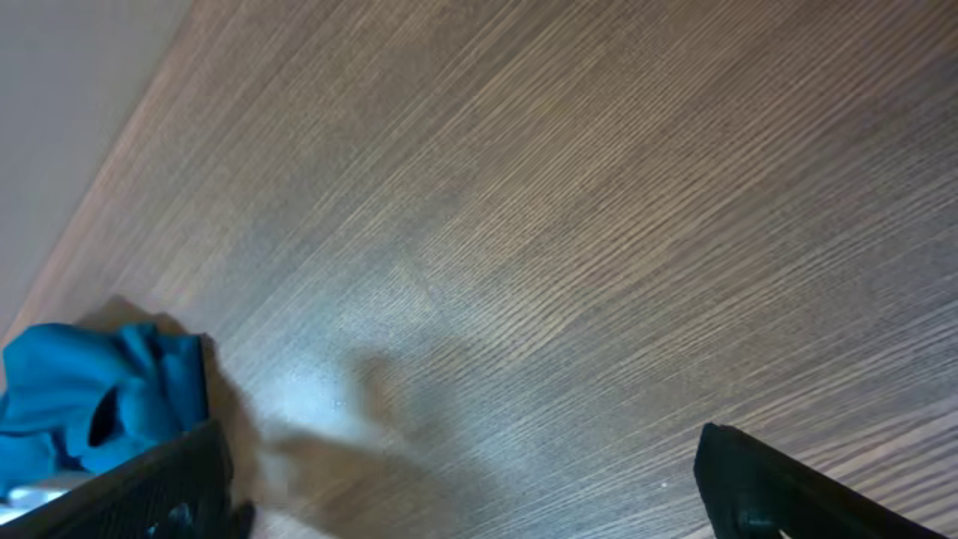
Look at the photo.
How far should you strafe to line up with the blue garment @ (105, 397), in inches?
11.7 in to the left
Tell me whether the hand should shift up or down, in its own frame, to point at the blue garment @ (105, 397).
down
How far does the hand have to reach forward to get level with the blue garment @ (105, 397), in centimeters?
23.2 cm
